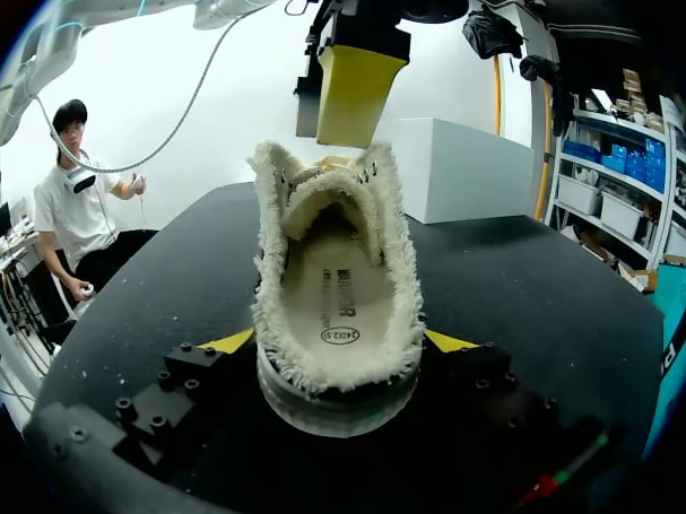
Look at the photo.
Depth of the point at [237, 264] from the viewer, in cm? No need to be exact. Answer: I'd say 20 cm.
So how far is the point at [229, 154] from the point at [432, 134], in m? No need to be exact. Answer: Somewhere around 1.33 m.
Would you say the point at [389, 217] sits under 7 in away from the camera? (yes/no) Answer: Yes
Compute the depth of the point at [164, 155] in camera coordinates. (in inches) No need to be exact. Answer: The depth is 42 in.
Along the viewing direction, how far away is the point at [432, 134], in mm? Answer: 247 mm, roughly.
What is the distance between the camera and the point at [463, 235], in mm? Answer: About 272 mm from the camera.
